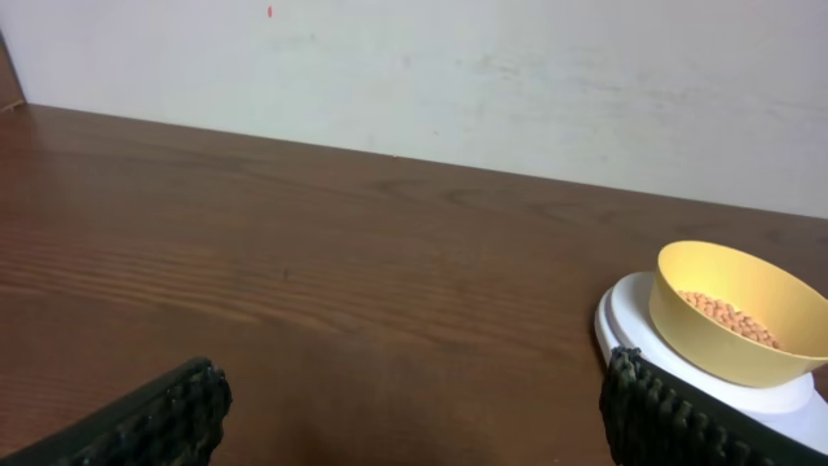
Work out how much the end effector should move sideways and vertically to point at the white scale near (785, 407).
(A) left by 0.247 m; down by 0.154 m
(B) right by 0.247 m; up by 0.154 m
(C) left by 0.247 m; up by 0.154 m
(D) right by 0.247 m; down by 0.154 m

(D) right by 0.247 m; down by 0.154 m

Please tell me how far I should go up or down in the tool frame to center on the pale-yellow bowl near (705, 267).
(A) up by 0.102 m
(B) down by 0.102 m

(B) down by 0.102 m

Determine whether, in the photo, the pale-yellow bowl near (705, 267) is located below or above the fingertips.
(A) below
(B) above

(B) above

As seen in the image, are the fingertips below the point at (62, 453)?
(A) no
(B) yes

(A) no

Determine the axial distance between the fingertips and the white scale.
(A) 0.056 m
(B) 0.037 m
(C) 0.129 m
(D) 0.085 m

(C) 0.129 m

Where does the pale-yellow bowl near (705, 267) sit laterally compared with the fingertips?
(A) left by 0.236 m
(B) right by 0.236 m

(B) right by 0.236 m

